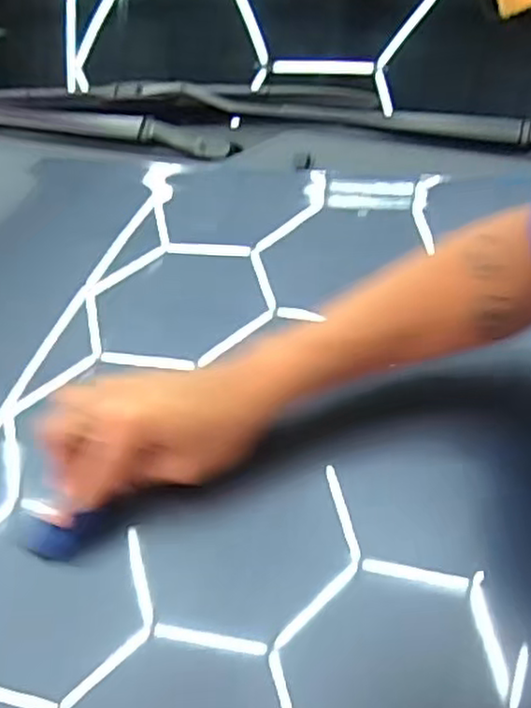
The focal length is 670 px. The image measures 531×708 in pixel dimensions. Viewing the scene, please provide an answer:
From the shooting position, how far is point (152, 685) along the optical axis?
988mm

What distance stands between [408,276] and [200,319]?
1.575 meters

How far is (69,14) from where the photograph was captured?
224.8 centimetres

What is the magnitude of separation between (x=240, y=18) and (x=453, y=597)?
1980 mm

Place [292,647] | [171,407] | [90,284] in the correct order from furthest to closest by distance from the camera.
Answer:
[90,284] → [292,647] → [171,407]

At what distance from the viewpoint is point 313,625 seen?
109.8 cm

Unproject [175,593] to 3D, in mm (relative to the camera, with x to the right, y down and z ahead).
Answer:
(-153, 415, 1162)

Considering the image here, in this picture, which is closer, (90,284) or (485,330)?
(485,330)

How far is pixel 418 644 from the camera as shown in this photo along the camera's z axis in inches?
41.59

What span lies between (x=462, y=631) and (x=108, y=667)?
1.871ft

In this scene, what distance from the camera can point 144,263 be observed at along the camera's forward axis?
1845 millimetres

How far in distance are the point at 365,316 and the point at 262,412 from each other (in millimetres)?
94

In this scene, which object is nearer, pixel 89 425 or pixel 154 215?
pixel 89 425

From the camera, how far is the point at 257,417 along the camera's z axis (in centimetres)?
44.8

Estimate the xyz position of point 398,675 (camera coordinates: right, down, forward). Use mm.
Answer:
(209, 507, 1010)

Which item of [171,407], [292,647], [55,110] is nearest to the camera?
[171,407]

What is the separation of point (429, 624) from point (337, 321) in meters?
0.836

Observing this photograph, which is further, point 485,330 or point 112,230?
point 112,230

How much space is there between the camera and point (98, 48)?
2279mm

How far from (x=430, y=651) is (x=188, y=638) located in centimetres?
39.2

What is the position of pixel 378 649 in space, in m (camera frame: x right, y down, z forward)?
(0.184, 0.484, 1.055)

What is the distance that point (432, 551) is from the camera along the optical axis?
1.195 metres

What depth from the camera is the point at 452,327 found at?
1.455 ft
